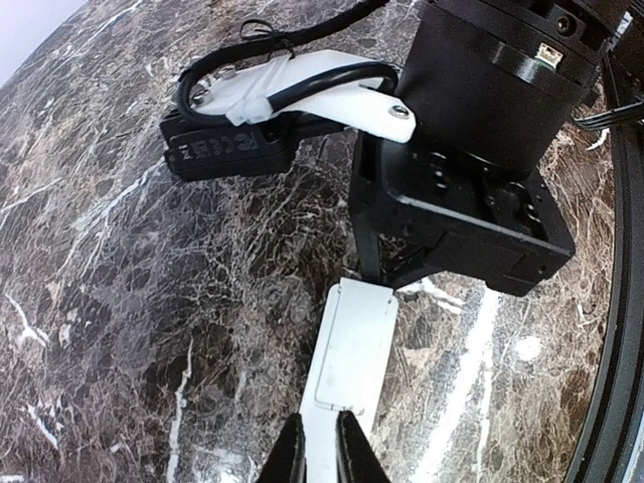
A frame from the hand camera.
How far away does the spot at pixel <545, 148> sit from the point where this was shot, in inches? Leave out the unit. 3.4
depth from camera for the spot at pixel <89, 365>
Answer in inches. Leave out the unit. 7.0
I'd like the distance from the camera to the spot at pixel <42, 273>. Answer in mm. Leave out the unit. 203
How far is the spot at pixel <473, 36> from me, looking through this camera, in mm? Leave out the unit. 71
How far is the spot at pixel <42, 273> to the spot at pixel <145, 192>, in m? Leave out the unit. 0.104
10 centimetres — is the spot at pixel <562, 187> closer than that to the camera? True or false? False.
